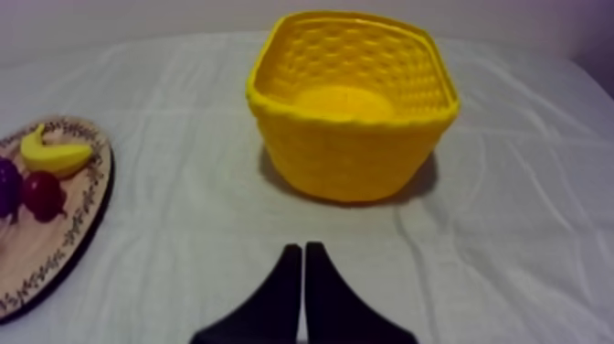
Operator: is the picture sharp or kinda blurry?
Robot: it's a bit blurry and soft, without much fine detail.
Operator: the depth at pixel (93, 131)?
Robot: Approx. 38.2cm.
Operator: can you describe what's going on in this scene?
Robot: a table covered with a pale cloth has an empty yellow basket on it. off to the left there's a partly visible plate with a patterned rim, holding a yellow banana and some dark red and purple pieces that look like toy food. the dark tips of a gripper poke in from the bottom.
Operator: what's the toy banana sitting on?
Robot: the round plate with a decorated rim
